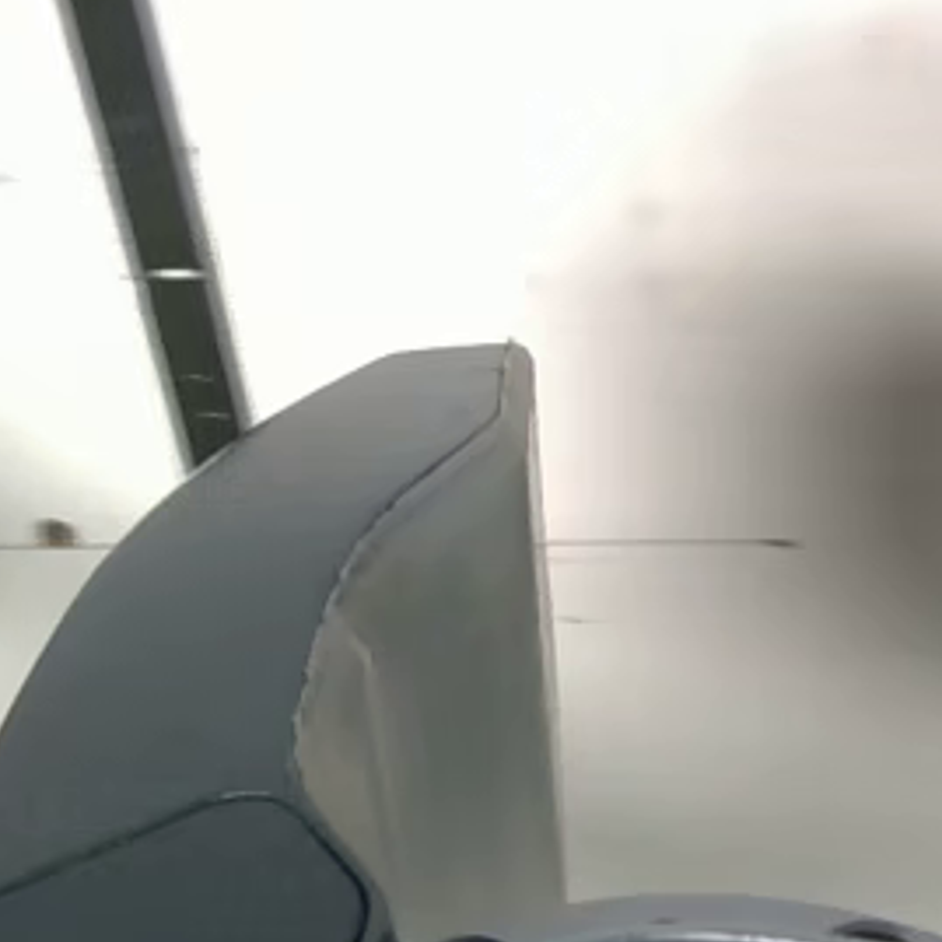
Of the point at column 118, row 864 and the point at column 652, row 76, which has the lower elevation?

point at column 652, row 76

